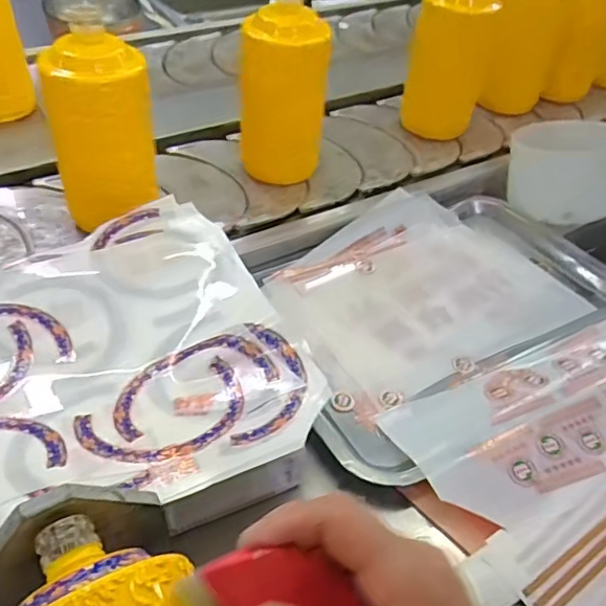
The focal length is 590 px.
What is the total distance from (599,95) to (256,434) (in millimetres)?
845

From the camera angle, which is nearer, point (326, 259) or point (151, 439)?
point (151, 439)

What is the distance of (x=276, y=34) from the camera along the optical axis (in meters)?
0.577

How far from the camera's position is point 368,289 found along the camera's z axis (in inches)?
22.56

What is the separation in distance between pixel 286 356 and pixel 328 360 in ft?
0.317

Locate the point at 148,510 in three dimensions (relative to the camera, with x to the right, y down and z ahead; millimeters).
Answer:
(-80, 107, 296)

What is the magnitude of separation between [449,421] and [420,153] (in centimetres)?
40.1

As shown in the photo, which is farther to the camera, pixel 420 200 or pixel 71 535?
pixel 420 200

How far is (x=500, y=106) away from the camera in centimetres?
82.6

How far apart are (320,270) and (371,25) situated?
662 millimetres

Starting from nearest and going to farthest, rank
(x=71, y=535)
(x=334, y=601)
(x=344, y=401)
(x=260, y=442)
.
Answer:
1. (x=334, y=601)
2. (x=71, y=535)
3. (x=260, y=442)
4. (x=344, y=401)

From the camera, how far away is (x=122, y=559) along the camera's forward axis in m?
0.235

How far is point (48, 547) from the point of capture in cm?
25.0

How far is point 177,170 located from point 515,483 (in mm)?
468

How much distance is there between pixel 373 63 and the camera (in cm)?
103.7

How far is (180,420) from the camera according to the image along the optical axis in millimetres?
373

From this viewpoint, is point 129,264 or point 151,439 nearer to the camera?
point 151,439

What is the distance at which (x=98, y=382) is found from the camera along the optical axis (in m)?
0.413

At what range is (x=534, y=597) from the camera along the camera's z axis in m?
0.347

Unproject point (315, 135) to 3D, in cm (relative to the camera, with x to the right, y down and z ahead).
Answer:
(1.3, -18.0, 64.7)

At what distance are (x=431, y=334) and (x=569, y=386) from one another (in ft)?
0.399

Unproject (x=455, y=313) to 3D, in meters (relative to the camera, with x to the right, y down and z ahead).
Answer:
(0.144, 0.010, 0.558)

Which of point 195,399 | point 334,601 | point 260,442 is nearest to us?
point 334,601
